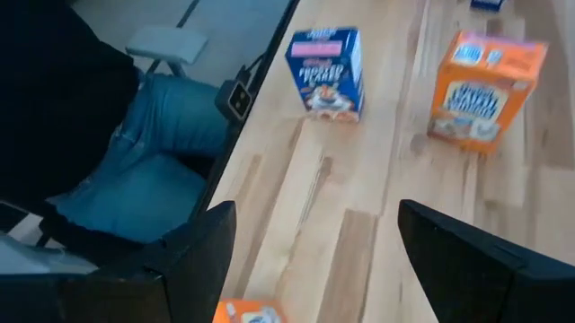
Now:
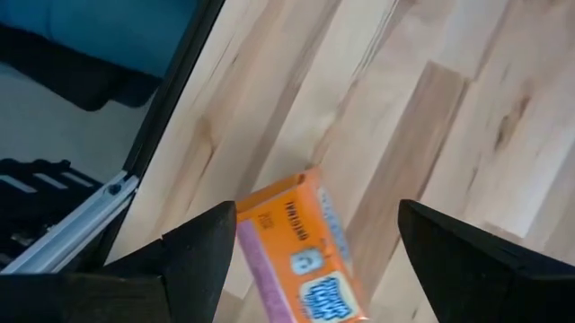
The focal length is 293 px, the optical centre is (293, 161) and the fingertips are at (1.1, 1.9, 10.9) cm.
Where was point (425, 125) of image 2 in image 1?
[353, 256]
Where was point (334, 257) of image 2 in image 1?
out of view
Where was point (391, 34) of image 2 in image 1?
[317, 196]
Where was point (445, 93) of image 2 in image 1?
[362, 229]
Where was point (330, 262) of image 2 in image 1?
out of view
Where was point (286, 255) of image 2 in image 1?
out of view
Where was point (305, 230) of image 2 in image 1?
out of view
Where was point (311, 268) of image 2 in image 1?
out of view
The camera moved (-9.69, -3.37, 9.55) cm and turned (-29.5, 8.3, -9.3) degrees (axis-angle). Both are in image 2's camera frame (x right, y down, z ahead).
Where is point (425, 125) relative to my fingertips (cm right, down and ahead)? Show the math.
In image 1: (353, 256)
Lens distortion: small
With the camera's turn undone = (353, 256) rotated by (29.5, -8.3, 9.3) degrees = (305, 106)
Parallax in x = 305 - 425 = -120 px
Pixels from centre = 305 - 293 = 12 px
Depth = (focal length · move right - pixels from centre · move ahead) / parallax = (293 · (-9.69) - 12 · 9.55) / (-120) = (-2839.17 - 114.6) / (-120) = -2953.77 / (-120) = 24.6 cm
Right of the camera = (x - centre x) · depth / focal length = (425 - 293) · 24.6 / 293 = 11.1 cm
Down from the camera = (y - centre y) · depth / focal length = (125 - 161) · 24.6 / 293 = -3.0 cm
From the fingertips = (right, down, depth) - fingertips = (11.1, -3.0, 24.6) - (1.1, 1.9, 10.9) = (10.0, -4.9, 13.7) cm
Would closing now pinch that exact spot? no
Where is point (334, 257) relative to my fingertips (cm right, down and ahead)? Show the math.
In image 1: out of view, so can't triangulate
Depth ≈ 13.6 cm
Right of the camera = (x - centre x) · depth / focal length = (334 - 293) · 13.6 / 293 = 1.9 cm
Down from the camera = (y - centre y) · depth / focal length = (257 - 161) · 13.6 / 293 = 4.5 cm
From the fingertips = (right, down, depth) - fingertips = (1.9, 4.5, 13.6) - (1.1, 1.9, 10.9) = (0.8, 2.6, 2.7) cm
Would closing now pinch that exact spot? no
